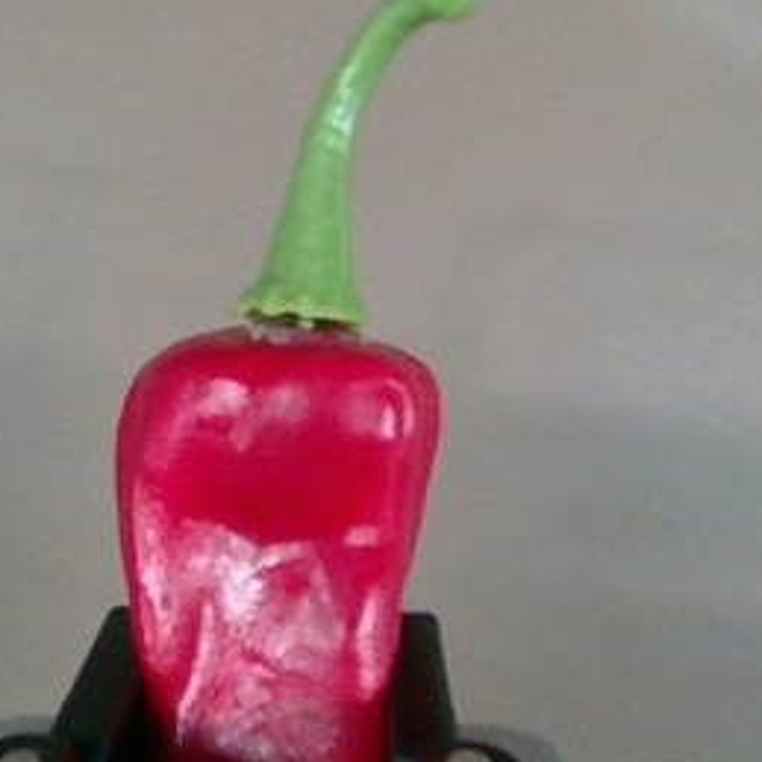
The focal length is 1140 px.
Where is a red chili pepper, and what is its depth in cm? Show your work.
Location: (275, 531)
Opposite edges: (117, 465), (428, 486)
Apparent span = sqrt((428 - 117)^2 + (486 - 465)^2) = 312 px
Actual span: about 3.5 cm
Depth = focal length * actual span / apparent span = 1140 * 3.5 / 312 = 12.8 cm
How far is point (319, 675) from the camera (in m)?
0.124
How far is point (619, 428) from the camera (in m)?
0.296
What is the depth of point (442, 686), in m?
0.139
